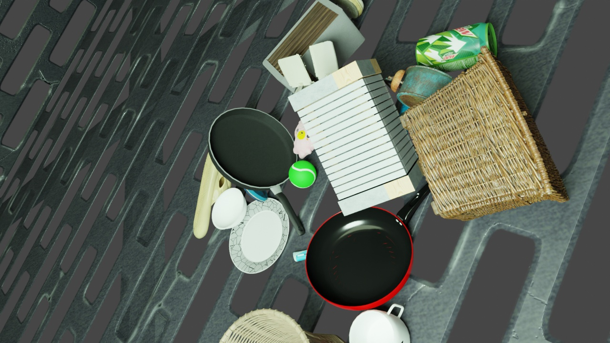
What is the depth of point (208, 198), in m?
1.150
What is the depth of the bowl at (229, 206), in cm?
111.4
